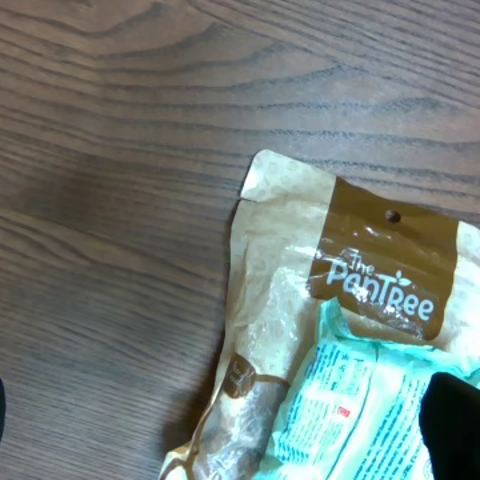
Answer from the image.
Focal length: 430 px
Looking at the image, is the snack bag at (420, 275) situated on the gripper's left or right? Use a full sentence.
To grasp the snack bag at (420, 275), the jaws have to slide right.
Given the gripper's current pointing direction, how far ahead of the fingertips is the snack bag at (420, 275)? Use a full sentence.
Along the tool axis, the snack bag at (420, 275) sits beyond the tool tip by 11.1 cm.
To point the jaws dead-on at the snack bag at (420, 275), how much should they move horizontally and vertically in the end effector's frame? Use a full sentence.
The in-plane displacement from the gripper axis to the snack bag at (420, 275) amounts to 10.6 cm to the right and 3.5 cm down.
